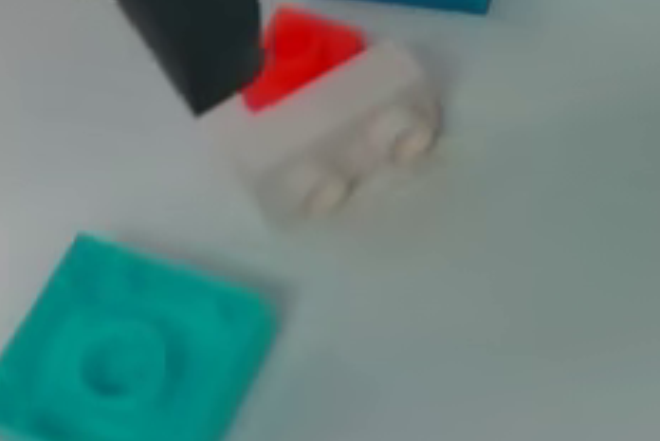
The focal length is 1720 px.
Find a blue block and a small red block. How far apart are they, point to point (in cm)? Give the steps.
Blue block: pixel (123, 376), depth ≈ 24.5 cm
Small red block: pixel (305, 44), depth ≈ 27.2 cm
Offset across the image ≈ 5.4 cm
Depth offset = 27.2 - 24.5 = 2.7 cm
Total distance = √(offset across the image² + depth offset²) = √(5.4² + 2.7²) = 6.0 cm
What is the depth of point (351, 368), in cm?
25.3
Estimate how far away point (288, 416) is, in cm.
25.0
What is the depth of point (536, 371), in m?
0.25
